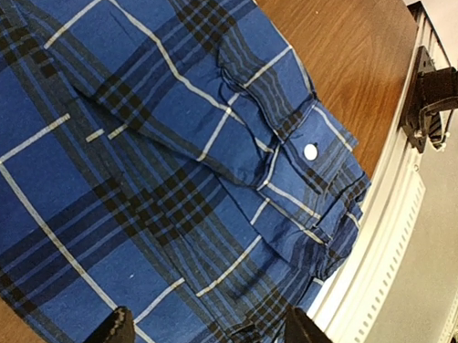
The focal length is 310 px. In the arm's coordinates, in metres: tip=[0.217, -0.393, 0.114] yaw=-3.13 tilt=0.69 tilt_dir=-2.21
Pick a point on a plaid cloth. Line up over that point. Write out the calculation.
Plaid cloth: at (113, 119)
Going straight down, the gripper lands at: (136, 264)
Offset right in the picture ≈ -0.017 m
Offset up in the picture ≈ 0.090 m
Picture right, in the arm's axes = (cos(yaw), sin(yaw)) = (cos(-3.13), sin(-3.13)) = (-1.000, -0.012)
Picture up, in the arm's axes = (-sin(yaw), cos(yaw)) = (0.012, -1.000)
Move = offset right * picture right + offset up * picture up = -0.017 * (-1.000, -0.012) + 0.090 * (0.012, -1.000) = (0.018, -0.090) m
Goal = tip + move = (0.217, -0.393) + (0.018, -0.090) = (0.235, -0.483) m
Length of the move = sqrt(0.018^2 + (-0.090)^2) = 0.092 m
Lined up before moving (within 0.02 m)? 0.092 >= 0.02, so no
